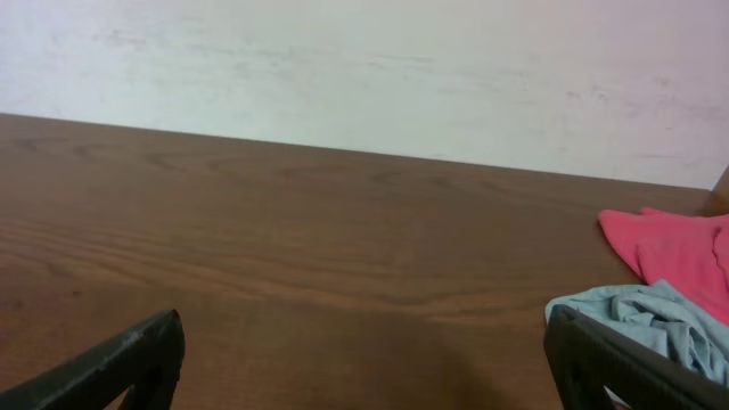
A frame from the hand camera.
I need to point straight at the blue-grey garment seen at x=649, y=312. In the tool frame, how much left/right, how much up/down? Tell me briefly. Move 22.7cm right and 12.7cm down.
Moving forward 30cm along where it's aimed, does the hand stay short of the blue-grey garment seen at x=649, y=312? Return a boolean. false
